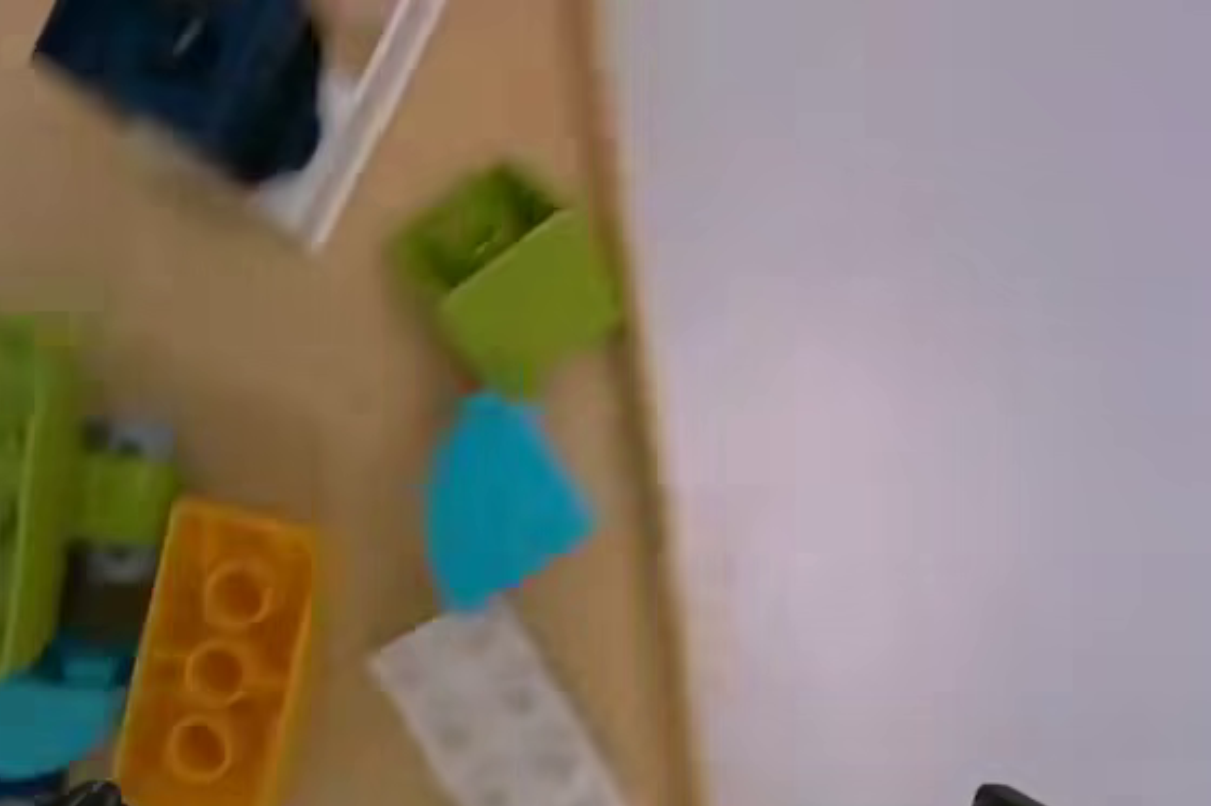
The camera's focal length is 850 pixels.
width of the light-blue wedge (cm): 2.9
nearest pick (the white studded brick near (502, 746), the light-blue wedge): light-blue wedge
depth to the orange-yellow brick near (219, 668) (cm): 16.8
